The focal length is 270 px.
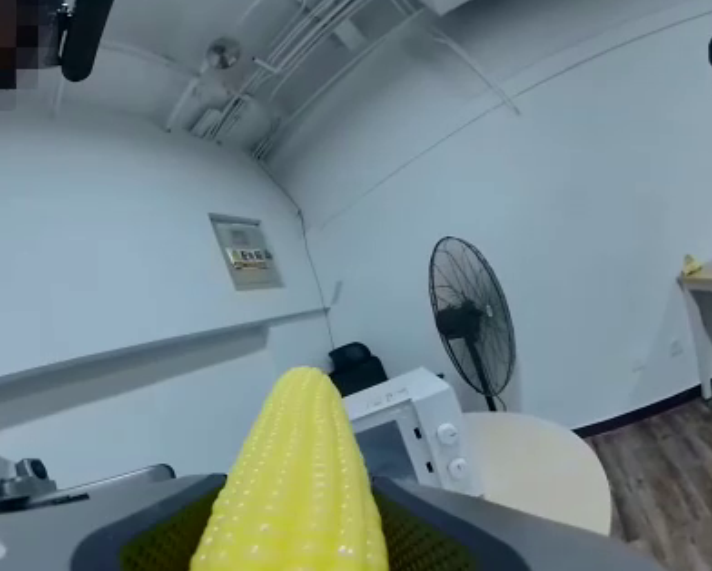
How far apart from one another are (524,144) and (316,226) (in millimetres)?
1584

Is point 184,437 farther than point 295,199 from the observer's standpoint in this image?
No

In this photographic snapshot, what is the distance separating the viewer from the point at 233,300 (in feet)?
4.65

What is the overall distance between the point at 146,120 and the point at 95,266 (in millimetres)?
1262

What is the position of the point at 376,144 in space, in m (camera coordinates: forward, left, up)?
(2.036, -0.174, 1.045)

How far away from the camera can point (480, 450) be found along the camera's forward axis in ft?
2.10

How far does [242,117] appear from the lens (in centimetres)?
195.7

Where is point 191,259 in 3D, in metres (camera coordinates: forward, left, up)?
(1.314, 0.858, 0.172)

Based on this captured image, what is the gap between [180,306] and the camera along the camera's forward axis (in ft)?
3.72

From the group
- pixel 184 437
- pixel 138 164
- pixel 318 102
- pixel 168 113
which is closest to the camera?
pixel 184 437

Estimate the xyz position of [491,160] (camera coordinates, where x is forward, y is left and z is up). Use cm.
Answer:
(170.4, -86.1, 80.3)

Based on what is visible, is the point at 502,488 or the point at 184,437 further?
the point at 184,437

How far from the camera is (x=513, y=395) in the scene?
1651mm

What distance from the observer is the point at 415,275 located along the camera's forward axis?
1954mm

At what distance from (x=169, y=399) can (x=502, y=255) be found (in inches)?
79.44

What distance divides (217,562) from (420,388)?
55.1 centimetres

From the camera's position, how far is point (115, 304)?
877 millimetres

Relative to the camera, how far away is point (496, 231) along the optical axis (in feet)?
5.61

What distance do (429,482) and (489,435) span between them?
0.32 metres

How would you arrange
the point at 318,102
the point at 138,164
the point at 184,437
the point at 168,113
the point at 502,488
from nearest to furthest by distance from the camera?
the point at 502,488 < the point at 184,437 < the point at 138,164 < the point at 168,113 < the point at 318,102

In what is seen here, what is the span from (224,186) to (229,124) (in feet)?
1.91

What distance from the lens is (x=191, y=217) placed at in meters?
1.45

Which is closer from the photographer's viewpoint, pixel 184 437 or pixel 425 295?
pixel 184 437
